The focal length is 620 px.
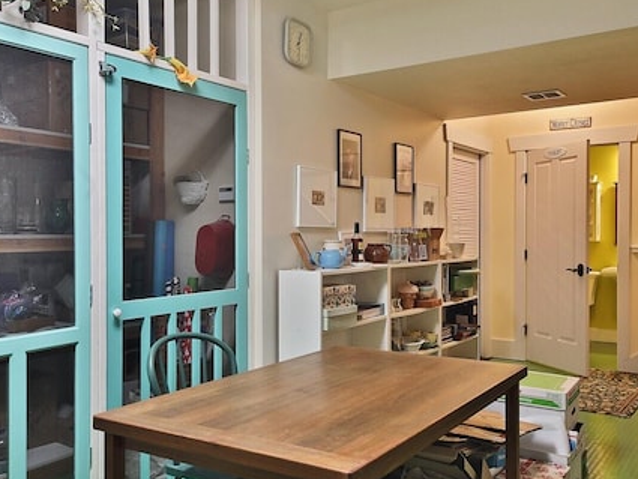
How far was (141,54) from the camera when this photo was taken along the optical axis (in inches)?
110

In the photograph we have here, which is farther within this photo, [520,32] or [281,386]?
[520,32]

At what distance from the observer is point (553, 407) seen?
9.64 ft

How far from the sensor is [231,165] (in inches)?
130

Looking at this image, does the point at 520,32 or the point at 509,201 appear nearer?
the point at 520,32

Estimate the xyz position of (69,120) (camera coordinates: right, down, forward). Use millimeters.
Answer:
(-1013, -481, 2525)

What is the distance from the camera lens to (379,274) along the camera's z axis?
4132mm

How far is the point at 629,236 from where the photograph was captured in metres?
5.67

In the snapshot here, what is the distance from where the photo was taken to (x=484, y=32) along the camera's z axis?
137 inches

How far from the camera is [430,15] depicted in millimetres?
3667

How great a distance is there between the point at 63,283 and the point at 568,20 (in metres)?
2.76

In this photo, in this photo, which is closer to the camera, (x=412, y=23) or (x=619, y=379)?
(x=412, y=23)

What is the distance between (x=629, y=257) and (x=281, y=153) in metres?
3.75

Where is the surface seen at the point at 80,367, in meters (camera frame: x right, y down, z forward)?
(-0.99, 0.53, 2.55)

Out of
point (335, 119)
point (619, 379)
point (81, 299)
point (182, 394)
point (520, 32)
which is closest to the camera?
point (182, 394)

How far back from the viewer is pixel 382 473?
1.41 meters

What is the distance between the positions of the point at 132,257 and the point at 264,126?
43.9 inches

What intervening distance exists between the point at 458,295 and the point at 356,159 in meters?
1.61

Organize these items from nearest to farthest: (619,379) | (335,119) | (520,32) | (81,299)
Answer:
1. (81,299)
2. (520,32)
3. (335,119)
4. (619,379)

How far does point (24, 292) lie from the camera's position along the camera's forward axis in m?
2.42

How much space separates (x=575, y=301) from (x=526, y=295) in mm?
552

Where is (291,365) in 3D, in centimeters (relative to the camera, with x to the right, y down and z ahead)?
(-10, 48, 236)

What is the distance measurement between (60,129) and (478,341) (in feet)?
13.5
